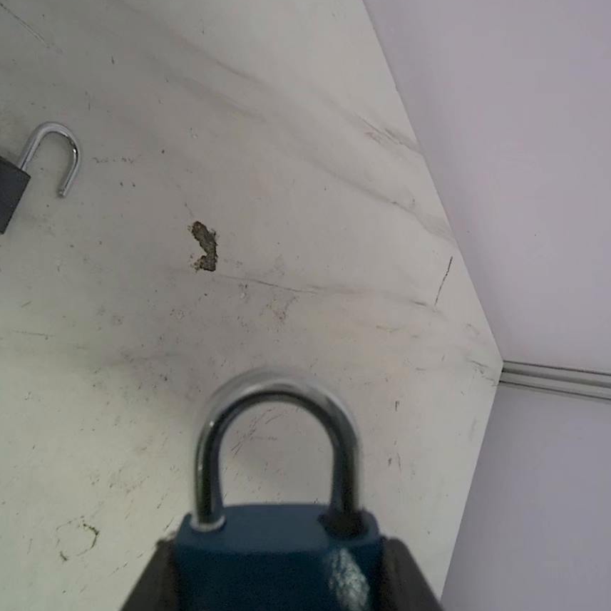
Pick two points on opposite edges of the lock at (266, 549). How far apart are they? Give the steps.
Real span ~ 3.8 cm
Opposite edges: (175, 549), (381, 549)
Apparent span = 381 - 175 = 206 px
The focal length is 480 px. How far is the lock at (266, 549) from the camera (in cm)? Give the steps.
Depth = focal length * real span / apparent span = 480 * 3.8 / 206 = 8.9 cm
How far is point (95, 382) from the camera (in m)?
0.26
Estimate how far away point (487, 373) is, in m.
0.73
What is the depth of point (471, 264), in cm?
67.1
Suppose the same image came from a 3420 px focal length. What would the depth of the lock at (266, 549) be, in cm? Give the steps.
Depth = focal length * real span / apparent span = 3420 * 3.8 / 206 = 63.1 cm
